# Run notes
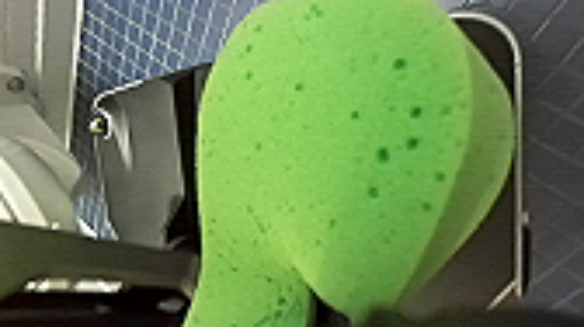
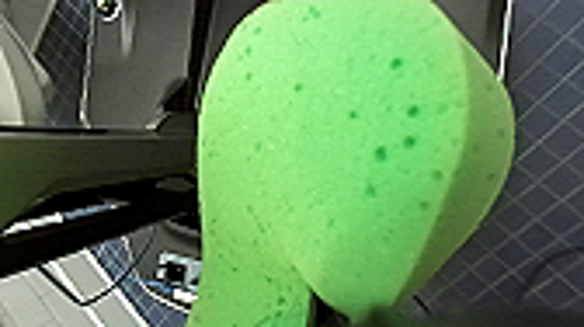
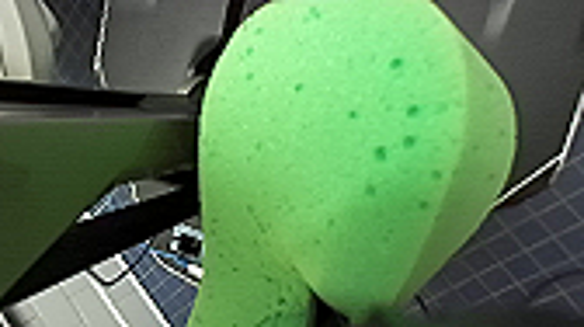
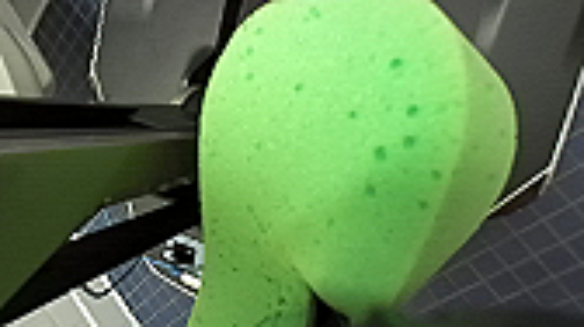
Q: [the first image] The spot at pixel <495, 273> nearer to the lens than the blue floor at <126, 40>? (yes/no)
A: yes
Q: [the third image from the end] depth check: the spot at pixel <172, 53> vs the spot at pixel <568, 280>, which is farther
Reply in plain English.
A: The spot at pixel <568, 280> is further away.
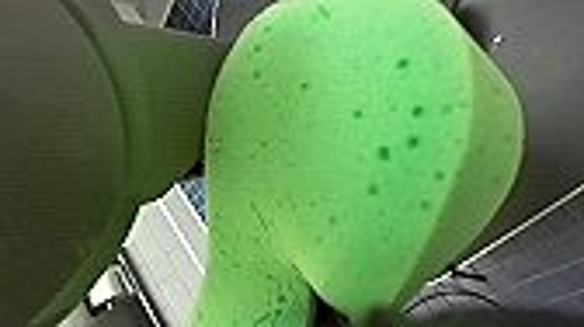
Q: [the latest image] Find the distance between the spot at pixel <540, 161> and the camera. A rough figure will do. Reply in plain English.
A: 35 cm.
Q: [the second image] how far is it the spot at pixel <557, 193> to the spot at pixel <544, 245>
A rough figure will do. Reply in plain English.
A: Approximately 11 cm.
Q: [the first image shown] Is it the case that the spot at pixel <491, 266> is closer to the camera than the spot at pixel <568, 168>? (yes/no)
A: yes
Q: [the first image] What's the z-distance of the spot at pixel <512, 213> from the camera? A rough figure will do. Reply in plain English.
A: 31 cm, roughly.
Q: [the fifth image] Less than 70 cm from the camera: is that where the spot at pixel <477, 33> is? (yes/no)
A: yes
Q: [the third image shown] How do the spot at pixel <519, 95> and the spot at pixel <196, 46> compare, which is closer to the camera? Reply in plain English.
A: The spot at pixel <519, 95>, it seems.
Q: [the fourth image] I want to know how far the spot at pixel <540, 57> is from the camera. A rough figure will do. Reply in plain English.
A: It's about 32 cm away.
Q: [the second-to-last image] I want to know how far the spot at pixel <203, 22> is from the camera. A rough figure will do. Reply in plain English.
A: About 44 cm from the camera.
